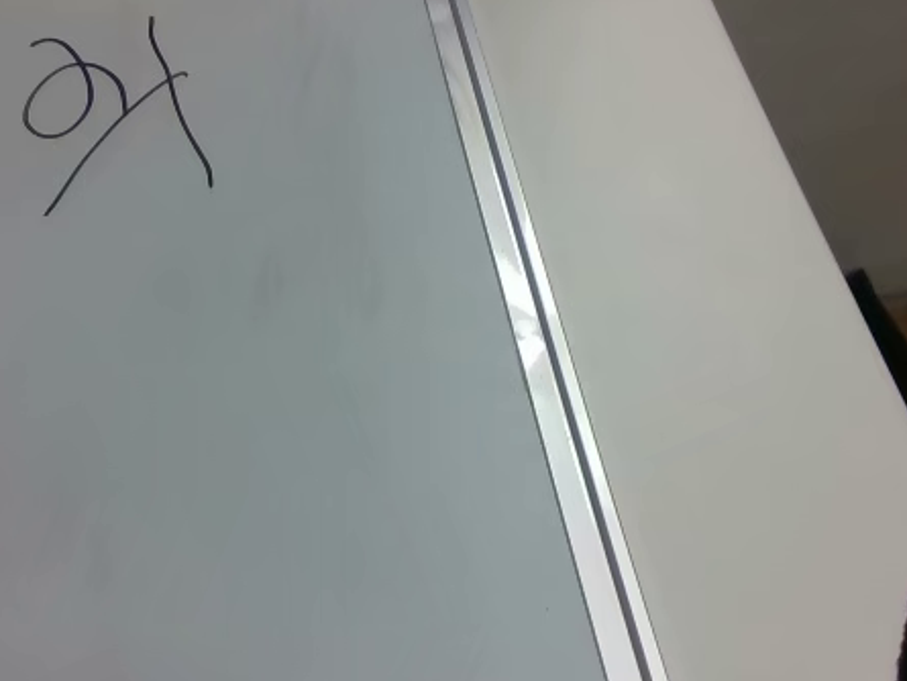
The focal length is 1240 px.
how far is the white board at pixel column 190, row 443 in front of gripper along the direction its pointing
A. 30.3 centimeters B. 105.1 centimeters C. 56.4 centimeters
A.
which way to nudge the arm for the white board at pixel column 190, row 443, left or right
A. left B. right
A.
